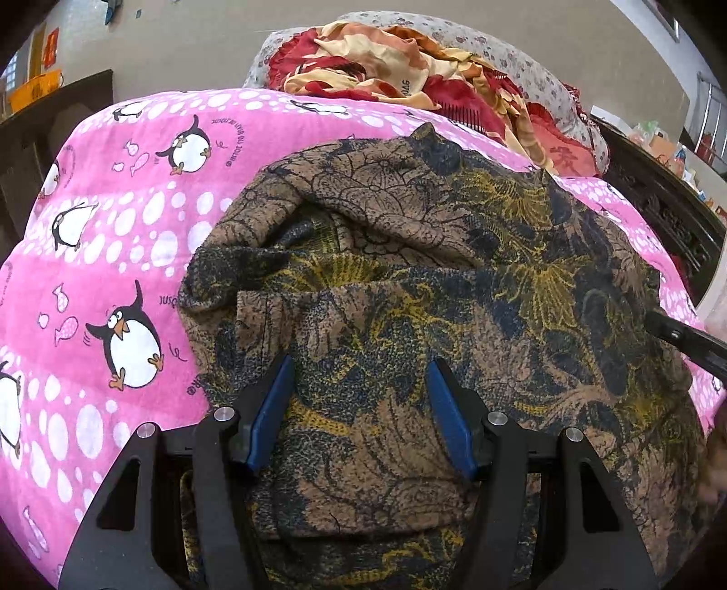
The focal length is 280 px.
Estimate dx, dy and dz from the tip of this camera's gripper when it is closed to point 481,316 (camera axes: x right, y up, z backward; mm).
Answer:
(63, 26, -3)

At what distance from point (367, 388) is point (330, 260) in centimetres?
6.2

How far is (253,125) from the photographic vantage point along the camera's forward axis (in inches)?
6.26

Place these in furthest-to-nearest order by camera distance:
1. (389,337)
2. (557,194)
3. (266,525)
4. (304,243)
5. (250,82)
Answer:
(250,82) > (557,194) > (304,243) > (389,337) > (266,525)

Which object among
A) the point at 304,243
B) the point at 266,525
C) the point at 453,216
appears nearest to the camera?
the point at 266,525

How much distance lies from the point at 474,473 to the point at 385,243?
117mm

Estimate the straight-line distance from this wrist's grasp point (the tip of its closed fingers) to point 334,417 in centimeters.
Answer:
3.3

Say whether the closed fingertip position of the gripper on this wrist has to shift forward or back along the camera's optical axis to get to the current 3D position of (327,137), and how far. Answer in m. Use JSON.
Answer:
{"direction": "forward", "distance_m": 0.036}

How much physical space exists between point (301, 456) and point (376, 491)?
3.1 centimetres

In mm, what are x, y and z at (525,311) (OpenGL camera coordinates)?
(92, -7, -136)

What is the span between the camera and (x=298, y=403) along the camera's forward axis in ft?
0.338

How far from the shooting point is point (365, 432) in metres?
0.099

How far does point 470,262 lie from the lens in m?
0.151

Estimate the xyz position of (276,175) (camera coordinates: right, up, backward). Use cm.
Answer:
(-4.7, 6.9, -14.1)

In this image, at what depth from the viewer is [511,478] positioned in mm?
50

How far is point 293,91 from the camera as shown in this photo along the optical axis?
0.292 metres

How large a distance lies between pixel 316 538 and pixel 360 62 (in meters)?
0.626

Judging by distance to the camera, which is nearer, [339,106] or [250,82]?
[339,106]

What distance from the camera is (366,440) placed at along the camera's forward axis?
9.7 centimetres

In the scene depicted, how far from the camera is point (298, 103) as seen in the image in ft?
0.620

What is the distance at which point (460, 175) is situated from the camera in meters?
0.176

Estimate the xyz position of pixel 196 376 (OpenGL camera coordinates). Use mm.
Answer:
(-71, -34, -105)

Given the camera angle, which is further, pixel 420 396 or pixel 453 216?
pixel 453 216

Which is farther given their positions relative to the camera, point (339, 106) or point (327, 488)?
point (339, 106)

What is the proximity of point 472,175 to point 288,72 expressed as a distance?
1.616ft

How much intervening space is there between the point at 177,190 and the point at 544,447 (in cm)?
22.1

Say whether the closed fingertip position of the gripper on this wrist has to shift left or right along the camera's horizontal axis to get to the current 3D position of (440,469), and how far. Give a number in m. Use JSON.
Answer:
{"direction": "right", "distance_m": 0.032}
